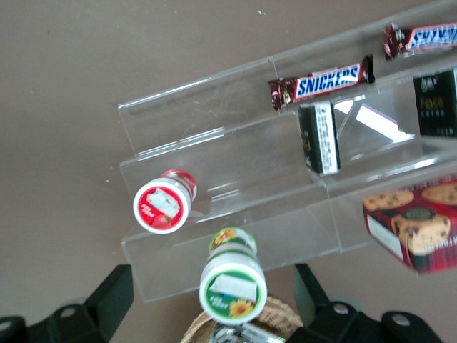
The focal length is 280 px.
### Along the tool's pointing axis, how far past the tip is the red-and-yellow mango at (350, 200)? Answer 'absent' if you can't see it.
absent

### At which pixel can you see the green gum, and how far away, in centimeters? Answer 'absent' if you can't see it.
(233, 285), 21.5 centimetres

